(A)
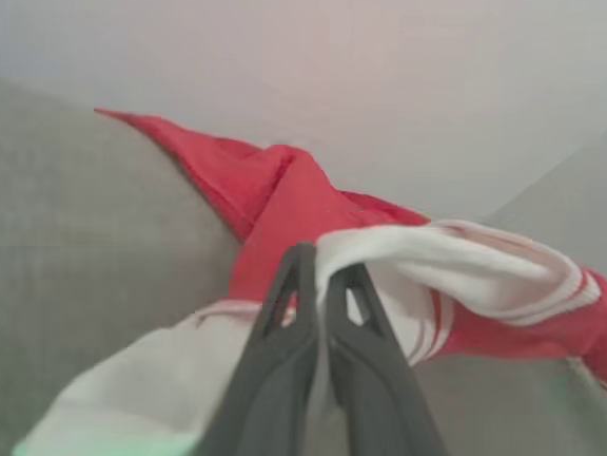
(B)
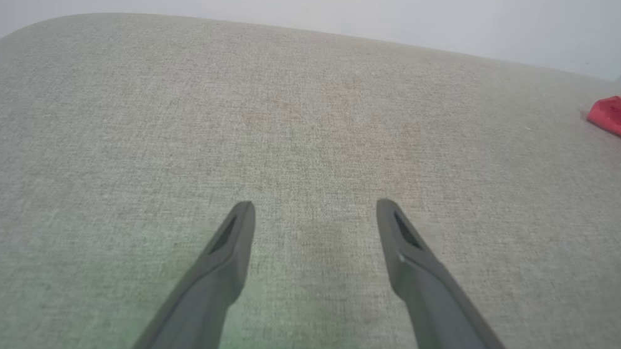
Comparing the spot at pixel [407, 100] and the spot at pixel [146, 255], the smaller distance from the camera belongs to the spot at pixel [146, 255].
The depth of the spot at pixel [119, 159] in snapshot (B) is 16.4 centimetres.
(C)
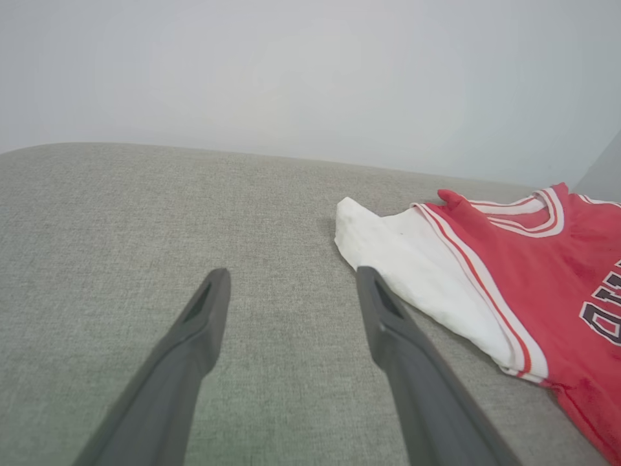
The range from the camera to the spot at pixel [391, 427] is 15.5 centimetres.
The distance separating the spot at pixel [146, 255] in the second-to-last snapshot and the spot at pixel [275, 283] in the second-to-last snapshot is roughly 5.5 centimetres.
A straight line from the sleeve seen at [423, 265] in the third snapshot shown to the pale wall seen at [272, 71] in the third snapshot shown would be 37.3 centimetres long.
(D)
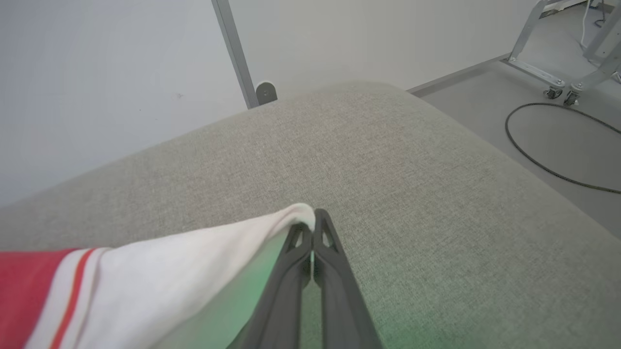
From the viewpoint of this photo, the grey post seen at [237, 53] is 38.3 centimetres away.
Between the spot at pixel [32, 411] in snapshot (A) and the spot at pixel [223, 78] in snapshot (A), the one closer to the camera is the spot at pixel [32, 411] in snapshot (A).
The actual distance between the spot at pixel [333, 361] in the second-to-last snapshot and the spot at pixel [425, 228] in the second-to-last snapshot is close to 14.2 centimetres.
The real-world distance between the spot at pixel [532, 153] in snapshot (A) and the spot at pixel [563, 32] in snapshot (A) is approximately 18.2 centimetres.
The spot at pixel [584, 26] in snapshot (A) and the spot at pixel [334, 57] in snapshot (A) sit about 26.8 centimetres from each other.
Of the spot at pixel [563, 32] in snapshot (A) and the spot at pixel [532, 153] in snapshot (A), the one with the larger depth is the spot at pixel [532, 153] in snapshot (A).
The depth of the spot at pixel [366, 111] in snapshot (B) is 21.0 centimetres.
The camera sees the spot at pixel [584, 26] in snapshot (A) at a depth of 49.7 centimetres.
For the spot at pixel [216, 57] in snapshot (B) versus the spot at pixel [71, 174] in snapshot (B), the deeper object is the spot at pixel [216, 57] in snapshot (B).
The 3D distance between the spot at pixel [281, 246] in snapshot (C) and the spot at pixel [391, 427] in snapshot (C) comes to 12.8 centimetres.
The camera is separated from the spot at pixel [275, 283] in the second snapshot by 12.8 centimetres.
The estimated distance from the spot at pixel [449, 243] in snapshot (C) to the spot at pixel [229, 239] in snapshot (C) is 16.7 centimetres.
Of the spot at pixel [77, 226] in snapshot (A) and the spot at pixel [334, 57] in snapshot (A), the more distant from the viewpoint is the spot at pixel [334, 57] in snapshot (A).
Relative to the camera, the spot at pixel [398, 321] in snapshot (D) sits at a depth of 13.9 centimetres.
